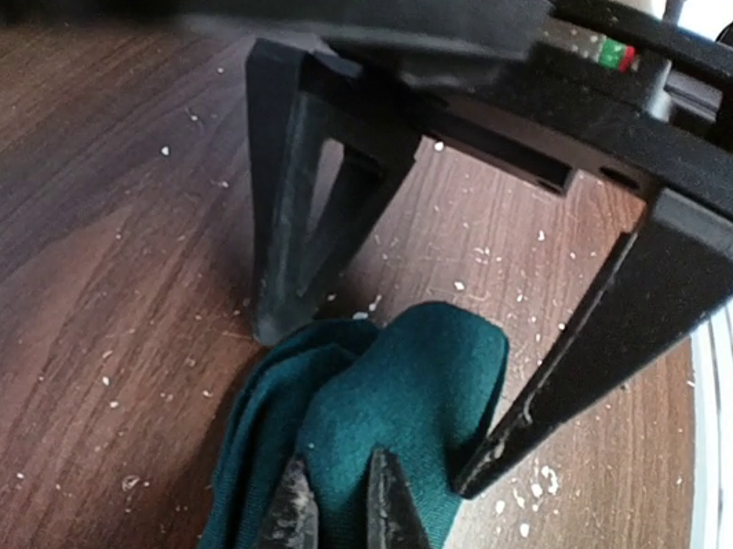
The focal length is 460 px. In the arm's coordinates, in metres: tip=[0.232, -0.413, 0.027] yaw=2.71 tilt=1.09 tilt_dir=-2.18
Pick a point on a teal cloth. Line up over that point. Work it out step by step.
Teal cloth: at (347, 388)
Spot straight below the gripper: (341, 473)
Offset right in the picture ≈ -0.001 m
Offset up in the picture ≈ 0.018 m
Picture right, in the arm's axes = (cos(yaw), sin(yaw)) = (cos(2.71), sin(2.71)) = (-0.908, 0.418)
Picture up, in the arm's axes = (-sin(yaw), cos(yaw)) = (-0.418, -0.908)
Move = offset right * picture right + offset up * picture up = -0.001 * (-0.908, 0.418) + 0.018 * (-0.418, -0.908) = (-0.007, -0.017) m
Target = tip + move = (0.232, -0.413) + (-0.007, -0.017) = (0.225, -0.430) m
Distance to move = sqrt((-0.007)^2 + (-0.017)^2) = 0.018 m
Lined up already (within 0.02 m)? 0.018 < 0.02, so yes
